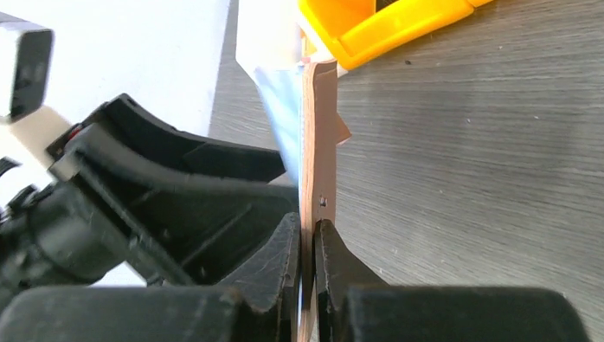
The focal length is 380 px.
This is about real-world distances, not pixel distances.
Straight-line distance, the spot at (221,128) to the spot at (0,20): 46.6 centimeters.
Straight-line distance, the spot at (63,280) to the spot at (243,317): 21.0 centimeters.
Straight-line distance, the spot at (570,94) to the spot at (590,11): 4.5 centimeters.
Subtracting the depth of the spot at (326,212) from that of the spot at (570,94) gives 7.5 centimeters.
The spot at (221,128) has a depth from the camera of 63.3 centimeters.
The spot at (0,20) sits 16.8 centimeters from the camera.
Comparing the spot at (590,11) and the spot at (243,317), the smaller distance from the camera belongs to the spot at (243,317).
